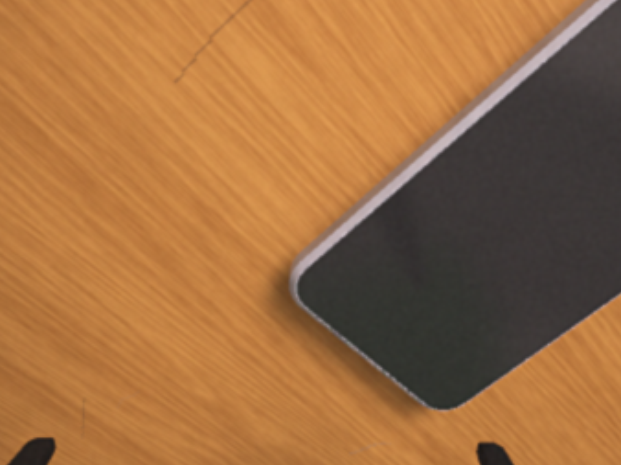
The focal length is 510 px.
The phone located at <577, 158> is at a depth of thirteen centimetres.
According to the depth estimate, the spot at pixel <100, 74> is twelve centimetres from the camera.
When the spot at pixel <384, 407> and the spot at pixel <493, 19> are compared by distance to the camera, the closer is the spot at pixel <493, 19>.
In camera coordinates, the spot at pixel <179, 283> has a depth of fifteen centimetres.
